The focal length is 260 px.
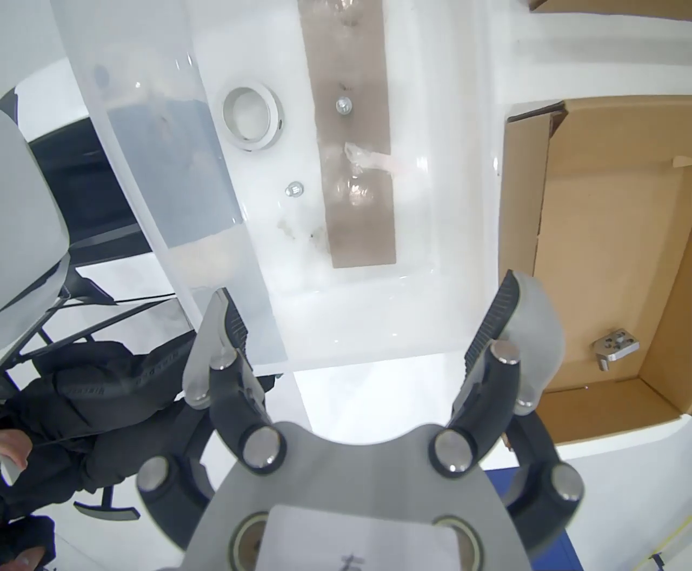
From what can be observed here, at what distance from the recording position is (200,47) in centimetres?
18.0

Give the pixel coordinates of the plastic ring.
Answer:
(251, 117)

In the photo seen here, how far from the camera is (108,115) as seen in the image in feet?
0.392

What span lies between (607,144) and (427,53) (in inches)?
5.58

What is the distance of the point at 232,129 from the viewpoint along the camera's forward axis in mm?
203

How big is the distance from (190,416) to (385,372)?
263 mm

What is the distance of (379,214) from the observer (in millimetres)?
233

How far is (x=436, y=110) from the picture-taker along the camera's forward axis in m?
0.198

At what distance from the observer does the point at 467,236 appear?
24.1 centimetres

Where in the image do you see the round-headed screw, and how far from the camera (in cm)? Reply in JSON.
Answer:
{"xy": [344, 105], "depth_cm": 19.5}

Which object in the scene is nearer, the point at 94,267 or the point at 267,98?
the point at 267,98

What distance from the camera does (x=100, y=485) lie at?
657mm

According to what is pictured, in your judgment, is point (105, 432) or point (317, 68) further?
point (105, 432)

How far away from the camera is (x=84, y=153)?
504 millimetres

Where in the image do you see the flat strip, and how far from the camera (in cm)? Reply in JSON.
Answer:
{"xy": [357, 217], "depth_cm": 23.4}

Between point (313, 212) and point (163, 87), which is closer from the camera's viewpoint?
point (163, 87)

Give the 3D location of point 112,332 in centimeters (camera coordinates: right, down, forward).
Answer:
(-118.1, 28.3, 118.0)

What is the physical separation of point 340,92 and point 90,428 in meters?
0.991

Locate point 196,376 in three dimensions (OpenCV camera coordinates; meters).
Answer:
(-0.052, 0.034, 0.084)

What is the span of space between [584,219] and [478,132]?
5.01 inches

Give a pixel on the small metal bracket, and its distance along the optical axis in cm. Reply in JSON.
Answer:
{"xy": [615, 347], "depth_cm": 26.8}
